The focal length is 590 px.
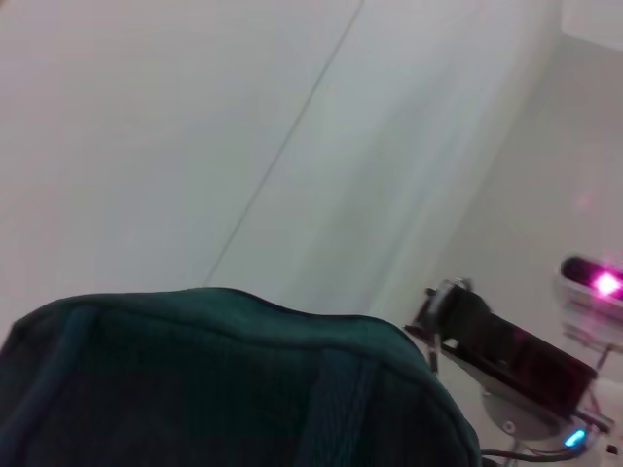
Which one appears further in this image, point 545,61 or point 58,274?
point 545,61

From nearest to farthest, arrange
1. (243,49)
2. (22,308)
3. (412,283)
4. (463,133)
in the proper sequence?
(22,308) < (243,49) < (463,133) < (412,283)

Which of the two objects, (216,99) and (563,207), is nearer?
(216,99)

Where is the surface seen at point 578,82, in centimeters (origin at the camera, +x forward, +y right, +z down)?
(159.2, 72.6, -41.0)

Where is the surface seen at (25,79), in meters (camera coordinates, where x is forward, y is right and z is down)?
(0.392, -0.183, -0.103)

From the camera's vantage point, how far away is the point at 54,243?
474 millimetres

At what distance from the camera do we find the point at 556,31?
154.4cm

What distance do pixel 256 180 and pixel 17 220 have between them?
0.293 meters

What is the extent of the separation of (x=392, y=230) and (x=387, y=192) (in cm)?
14.0

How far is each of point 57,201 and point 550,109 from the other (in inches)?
57.30

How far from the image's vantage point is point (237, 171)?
25.17 inches

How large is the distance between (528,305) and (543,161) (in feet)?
1.271

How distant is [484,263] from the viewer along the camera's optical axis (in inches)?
62.84

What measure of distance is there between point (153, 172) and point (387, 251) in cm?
75.0

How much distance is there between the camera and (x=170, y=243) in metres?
0.600

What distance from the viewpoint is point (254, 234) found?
0.731 m

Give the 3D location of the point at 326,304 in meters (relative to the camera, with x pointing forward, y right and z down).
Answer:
(1.048, 0.038, 0.120)

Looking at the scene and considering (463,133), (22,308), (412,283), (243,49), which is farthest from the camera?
(412,283)

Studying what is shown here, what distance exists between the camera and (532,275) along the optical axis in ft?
5.133

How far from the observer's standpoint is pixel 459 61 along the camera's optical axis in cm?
104.5

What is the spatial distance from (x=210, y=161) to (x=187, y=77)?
10.2 centimetres

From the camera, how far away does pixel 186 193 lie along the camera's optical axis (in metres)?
0.584
